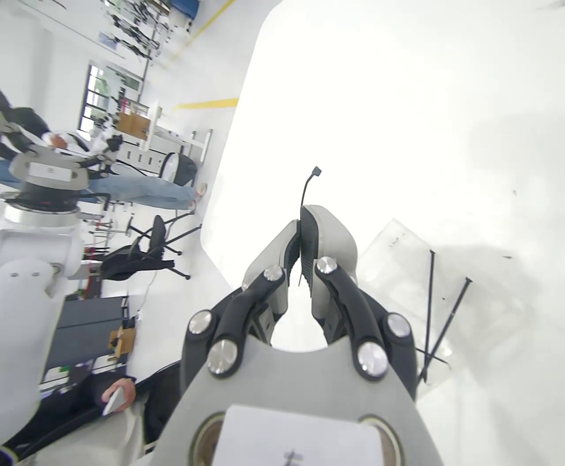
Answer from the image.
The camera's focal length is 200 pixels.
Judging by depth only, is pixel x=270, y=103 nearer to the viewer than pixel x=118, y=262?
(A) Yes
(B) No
A
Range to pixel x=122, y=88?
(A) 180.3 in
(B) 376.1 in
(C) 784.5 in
A
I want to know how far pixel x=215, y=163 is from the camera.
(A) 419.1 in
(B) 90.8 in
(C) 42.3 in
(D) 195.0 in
B
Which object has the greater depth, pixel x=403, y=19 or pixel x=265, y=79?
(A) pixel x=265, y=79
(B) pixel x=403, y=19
A
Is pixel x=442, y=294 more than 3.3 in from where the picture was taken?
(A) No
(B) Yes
B
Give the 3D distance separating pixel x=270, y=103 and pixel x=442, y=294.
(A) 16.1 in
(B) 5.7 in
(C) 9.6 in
A
